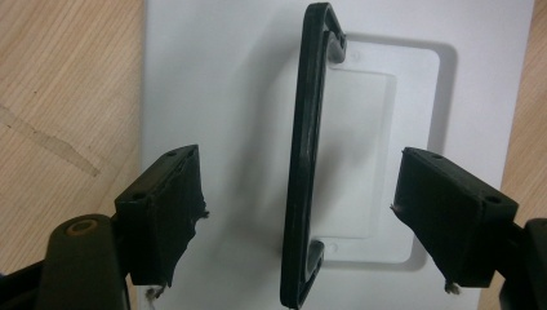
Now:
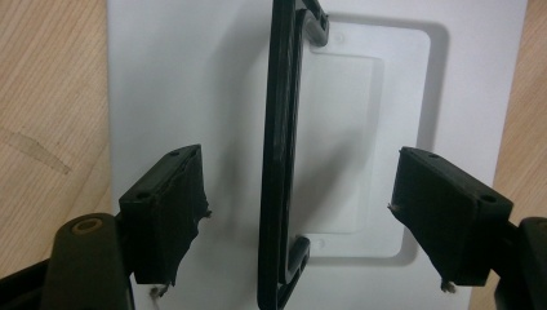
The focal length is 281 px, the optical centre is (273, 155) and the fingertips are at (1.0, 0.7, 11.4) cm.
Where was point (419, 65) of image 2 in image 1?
[429, 81]
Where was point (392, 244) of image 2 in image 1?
[403, 250]
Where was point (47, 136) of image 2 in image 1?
[79, 140]
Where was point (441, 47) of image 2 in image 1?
[450, 65]
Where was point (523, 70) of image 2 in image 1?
[527, 88]
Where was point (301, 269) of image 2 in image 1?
[316, 270]
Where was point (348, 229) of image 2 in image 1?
[360, 234]
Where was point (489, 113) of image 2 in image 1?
[495, 126]
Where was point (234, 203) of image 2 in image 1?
[250, 204]
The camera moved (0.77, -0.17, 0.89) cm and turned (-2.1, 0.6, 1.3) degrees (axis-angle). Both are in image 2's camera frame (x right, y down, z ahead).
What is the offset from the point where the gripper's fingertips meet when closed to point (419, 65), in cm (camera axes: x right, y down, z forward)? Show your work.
In image 1: (429, 81)
Lens distortion: small
Corrected for the turn = (429, 81) rotated by (2.1, -0.6, -1.3) degrees = (425, 67)
Shift in x = 425 - 419 = 6 px, too small to triangulate
Depth by eye ≈ 13.8 cm
Right of the camera = (x - centre x) × depth / focal length = (419 - 273) × 13.8 / 281 = 7.2 cm
Down from the camera = (y - centre y) × depth / focal length = (65 - 155) × 13.8 / 281 = -4.4 cm
Offset = (right, down, depth) - fingertips = (7.2, -4.4, 13.8) - (1.0, 0.7, 11.4) = (6.2, -5.1, 2.4) cm
Between the fingers? no
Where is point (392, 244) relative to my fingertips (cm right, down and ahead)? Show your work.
In image 1: (403, 250)
Lens distortion: small
Corrected for the turn = (403, 250) rotated by (2.1, -0.6, -1.3) degrees = (400, 235)
Shift in y = 235 - 244 = -9 px, too small to triangulate
Depth by eye ≈ 14.7 cm
Right of the camera = (x - centre x) × depth / focal length = (392 - 273) × 14.7 / 281 = 6.2 cm
Down from the camera = (y - centre y) × depth / focal length = (244 - 155) × 14.7 / 281 = 4.7 cm
Offset = (right, down, depth) - fingertips = (6.2, 4.7, 14.7) - (1.0, 0.7, 11.4) = (5.2, 4.0, 3.3) cm
Between the fingers? no
